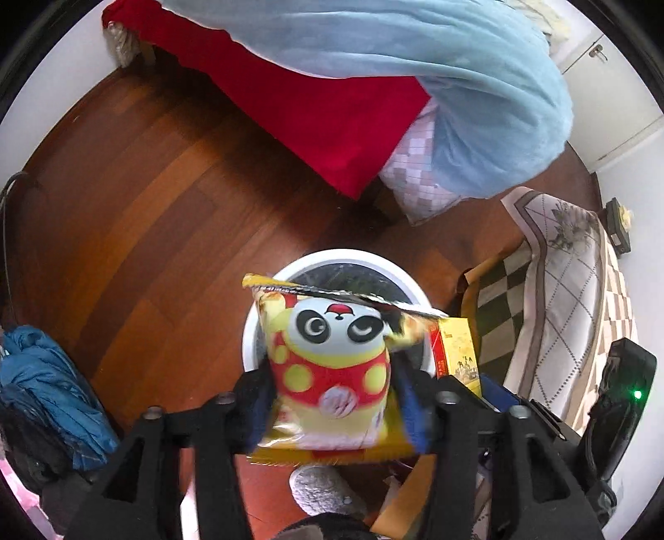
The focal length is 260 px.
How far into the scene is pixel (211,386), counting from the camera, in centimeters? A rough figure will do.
50 cm.
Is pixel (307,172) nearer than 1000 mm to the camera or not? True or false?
True.
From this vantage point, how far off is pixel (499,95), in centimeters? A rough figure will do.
16 cm.
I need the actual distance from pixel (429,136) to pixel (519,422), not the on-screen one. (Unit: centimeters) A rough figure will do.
36 cm.
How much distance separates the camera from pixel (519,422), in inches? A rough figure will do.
2 in.
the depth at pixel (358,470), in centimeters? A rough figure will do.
52 cm.
